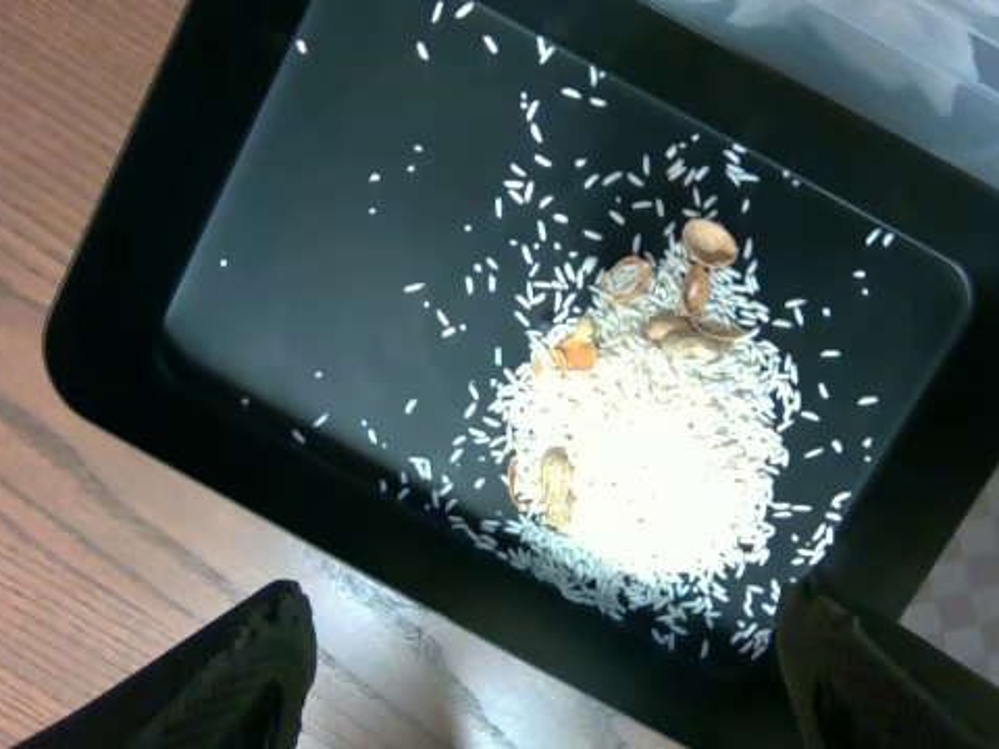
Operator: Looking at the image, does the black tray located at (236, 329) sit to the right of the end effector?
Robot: No.
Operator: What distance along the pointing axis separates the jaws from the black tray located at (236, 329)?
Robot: Approx. 16 cm.
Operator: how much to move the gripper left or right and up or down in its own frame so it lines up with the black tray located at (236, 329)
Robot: Left: 11 cm, down: 2 cm.
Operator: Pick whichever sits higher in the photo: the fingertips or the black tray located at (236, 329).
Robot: The black tray located at (236, 329).
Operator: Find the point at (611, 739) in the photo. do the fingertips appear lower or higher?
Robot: Higher.
